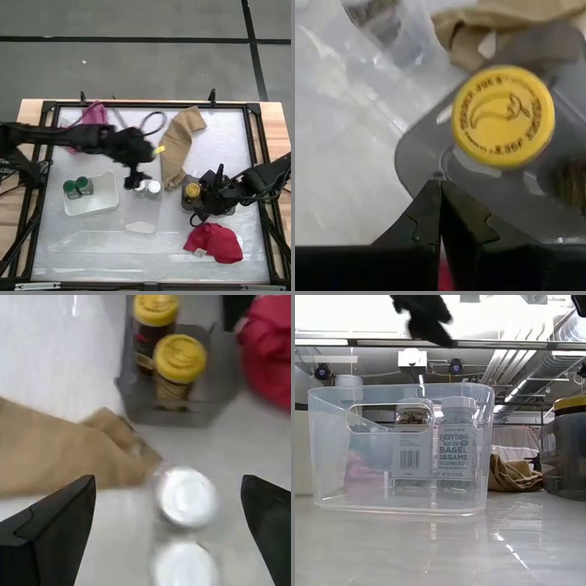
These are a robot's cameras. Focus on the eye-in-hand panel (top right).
1. What's the camera's distance to the yellow lid at (502,117) (cm)?
12.4cm
2. Give me the width of the yellow lid at (502,117), please. Measure in cm.
4.7cm
